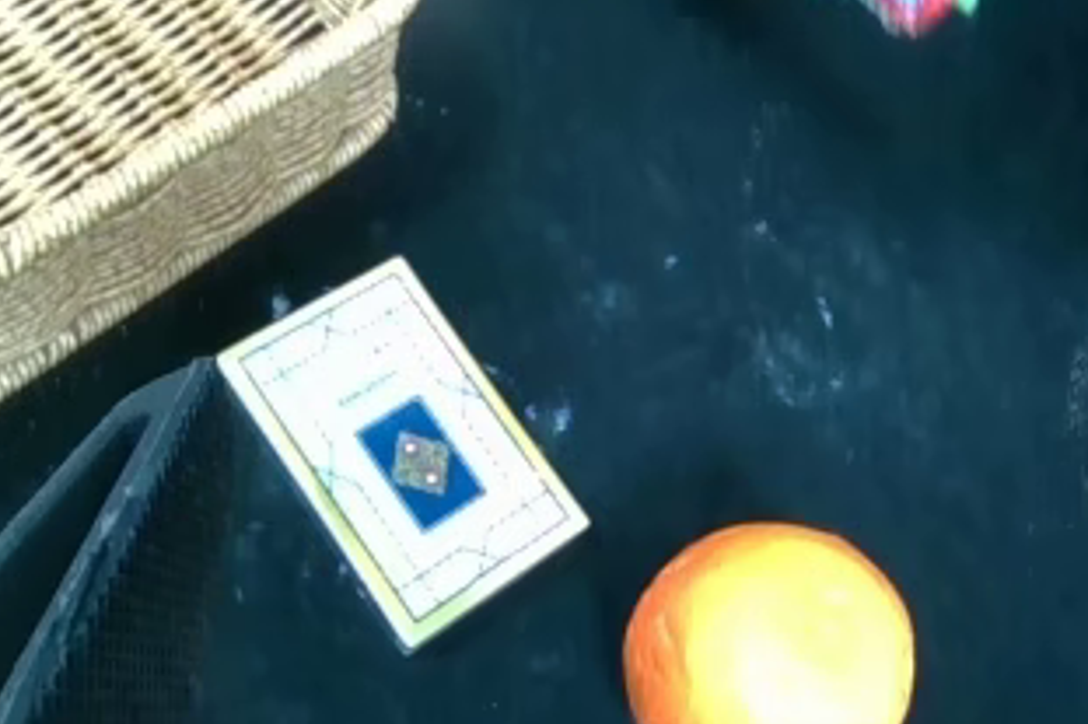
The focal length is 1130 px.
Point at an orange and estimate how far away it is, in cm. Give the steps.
Position in the image: (771, 634)
Opposite edges: (624, 662), (911, 662)
Size in the image = 911 - 624 = 287 px
Physical size ≈ 7.0 cm
Depth = focal length * physical size / size in the image = 1130 * 7.0 / 287 = 27.6 cm
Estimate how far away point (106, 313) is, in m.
0.309
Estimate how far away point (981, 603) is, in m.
0.350
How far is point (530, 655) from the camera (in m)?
0.316
